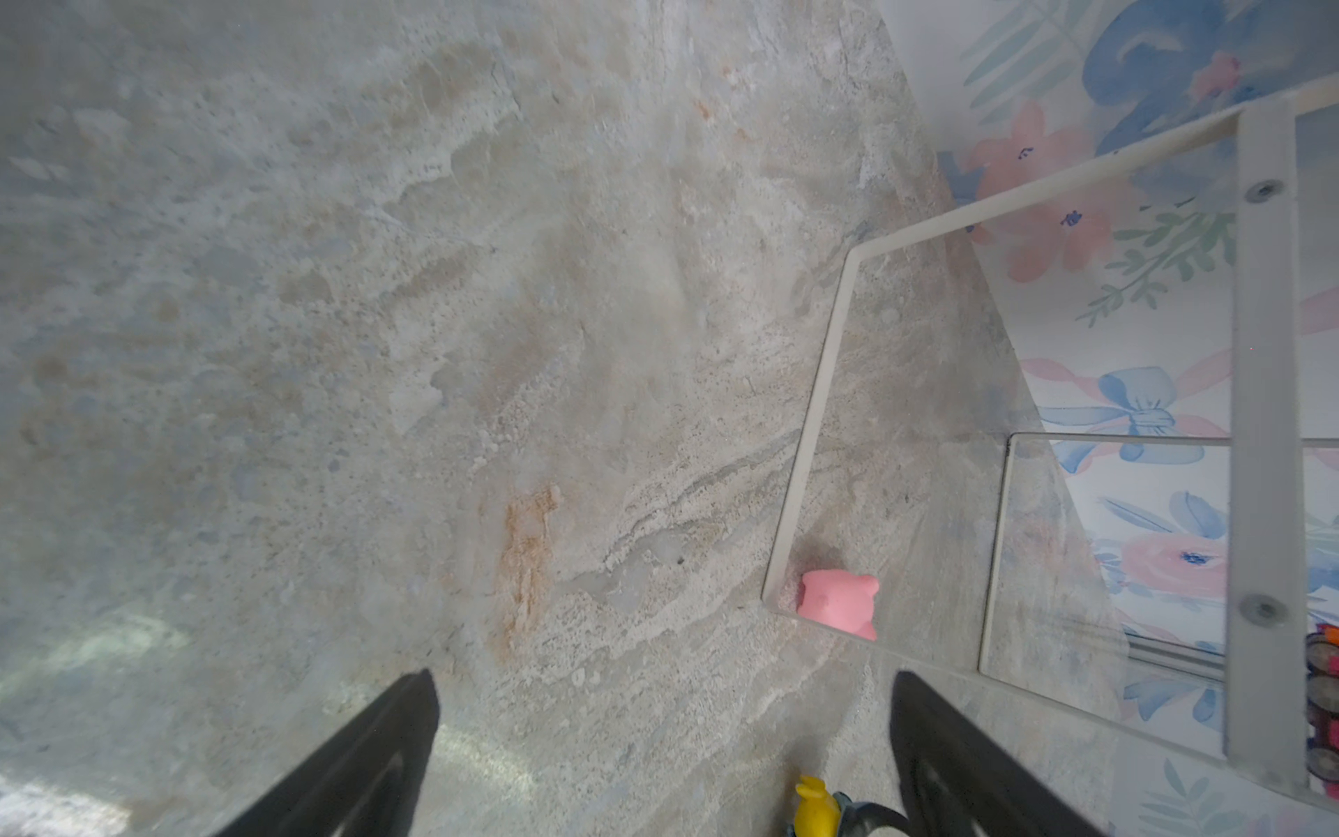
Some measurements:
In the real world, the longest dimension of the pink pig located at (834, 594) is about 3.9 cm.
